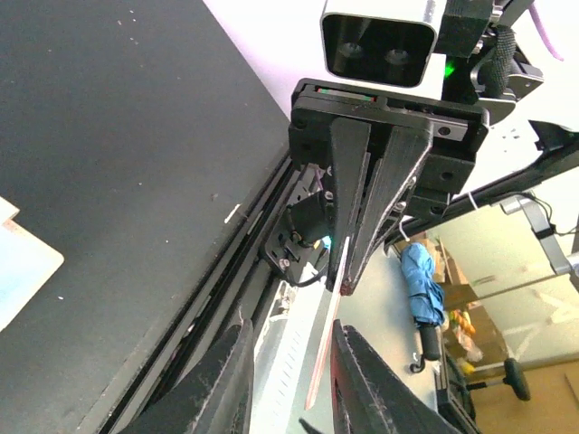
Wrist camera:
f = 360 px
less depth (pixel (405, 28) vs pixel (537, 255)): pixel (405, 28)
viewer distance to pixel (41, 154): 271mm
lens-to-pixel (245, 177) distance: 487mm
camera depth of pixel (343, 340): 82mm
